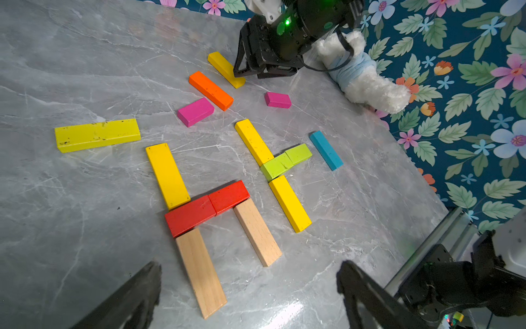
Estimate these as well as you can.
lateral correction for the blue block: 149 millimeters right
the blue block offset from fingertips along pointing direction: 328 millimeters
TCP lateral offset to the long yellow bar at [251, 137]: 6 millimeters left
TCP delta to the orange bar at [198, 80]: 109 millimeters left / 64 millimeters up / 326 millimeters forward
